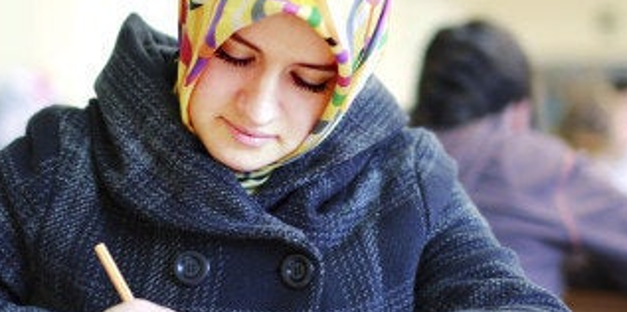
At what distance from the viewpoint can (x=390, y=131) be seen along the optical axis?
122cm

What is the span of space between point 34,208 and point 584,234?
4.77ft

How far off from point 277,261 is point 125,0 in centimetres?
834

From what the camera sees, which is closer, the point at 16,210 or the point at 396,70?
the point at 16,210

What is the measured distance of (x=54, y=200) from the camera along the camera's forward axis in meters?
1.17

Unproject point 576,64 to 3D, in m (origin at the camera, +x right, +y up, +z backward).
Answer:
(3.11, 1.09, -16.05)

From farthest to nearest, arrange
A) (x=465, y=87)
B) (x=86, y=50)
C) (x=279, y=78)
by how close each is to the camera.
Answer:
(x=86, y=50) > (x=465, y=87) > (x=279, y=78)

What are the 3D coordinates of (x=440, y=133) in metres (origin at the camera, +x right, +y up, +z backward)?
(0.24, 0.04, -2.56)

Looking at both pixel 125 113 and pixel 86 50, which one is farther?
pixel 86 50

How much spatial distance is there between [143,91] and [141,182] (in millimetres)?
100

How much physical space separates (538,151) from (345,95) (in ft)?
4.61

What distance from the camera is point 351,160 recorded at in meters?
1.18

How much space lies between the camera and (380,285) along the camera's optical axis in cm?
116

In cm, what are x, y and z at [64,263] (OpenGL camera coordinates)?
(-22, -9, -116)

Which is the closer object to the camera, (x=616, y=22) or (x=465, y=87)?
(x=465, y=87)

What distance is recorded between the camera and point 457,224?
1215 millimetres

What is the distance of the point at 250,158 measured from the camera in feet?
3.70

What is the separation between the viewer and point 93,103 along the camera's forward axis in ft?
4.11

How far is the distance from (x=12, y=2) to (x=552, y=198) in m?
5.65

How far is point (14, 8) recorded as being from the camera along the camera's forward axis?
758 cm

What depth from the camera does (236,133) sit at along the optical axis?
112 centimetres

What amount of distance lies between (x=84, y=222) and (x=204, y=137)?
0.13 meters

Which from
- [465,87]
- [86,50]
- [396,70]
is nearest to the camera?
[465,87]
